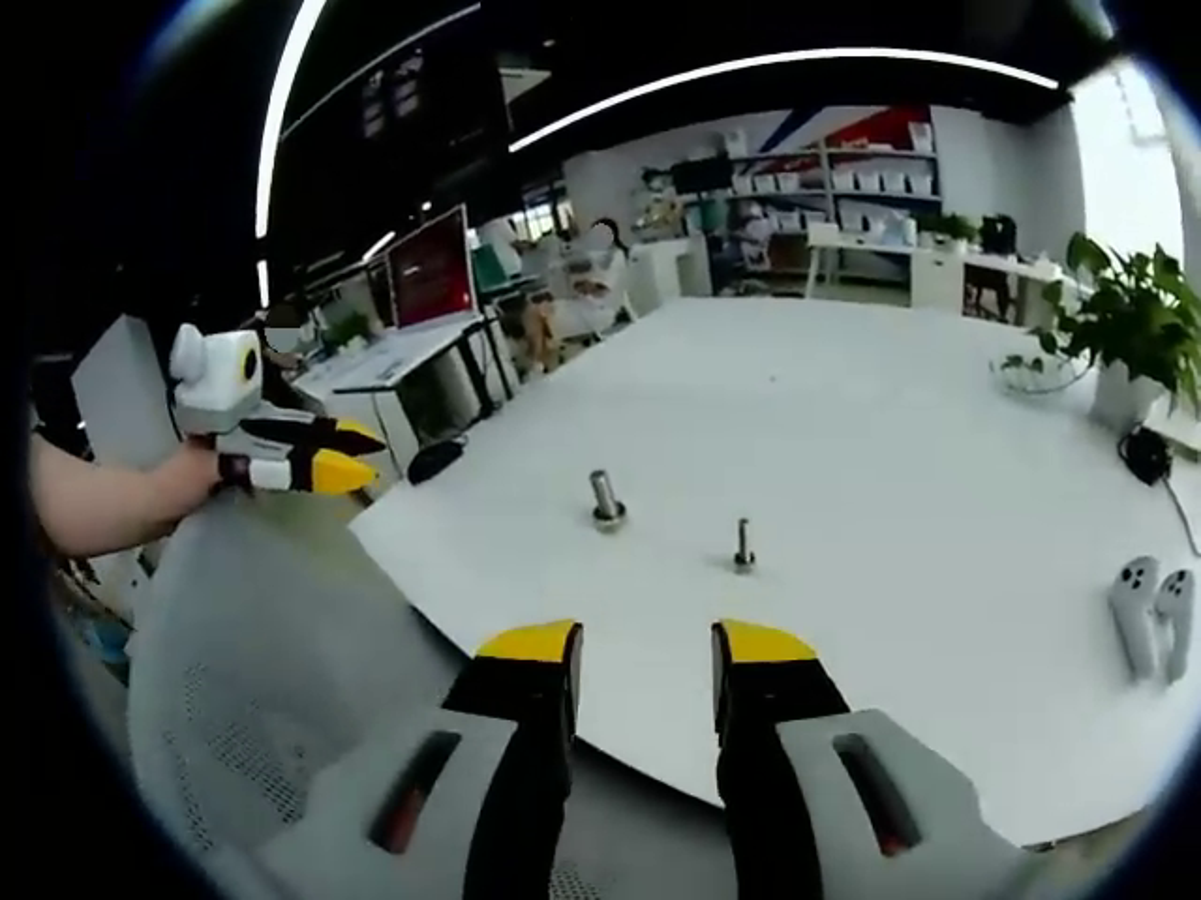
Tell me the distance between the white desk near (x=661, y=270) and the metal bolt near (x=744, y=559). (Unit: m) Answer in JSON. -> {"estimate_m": 3.621}
